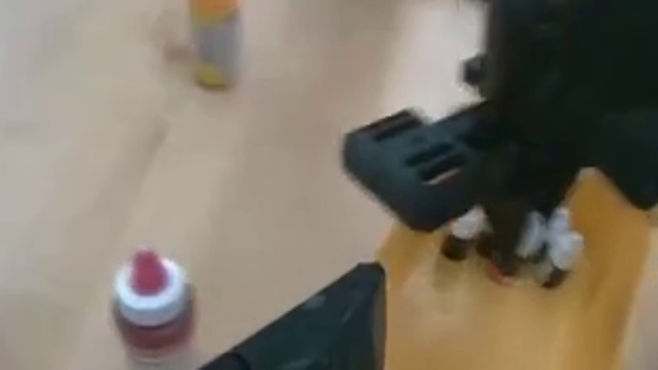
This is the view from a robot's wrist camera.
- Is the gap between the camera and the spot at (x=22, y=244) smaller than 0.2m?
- nope
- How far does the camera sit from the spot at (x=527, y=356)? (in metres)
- Depth: 0.401m.
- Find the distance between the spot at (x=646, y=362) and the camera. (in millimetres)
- 406mm from the camera.
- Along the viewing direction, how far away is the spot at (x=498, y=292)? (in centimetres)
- Its depth is about 42.8cm.
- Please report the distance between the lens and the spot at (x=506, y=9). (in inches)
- About 9.9in from the camera.
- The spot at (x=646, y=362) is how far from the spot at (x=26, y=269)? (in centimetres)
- approx 37.2cm
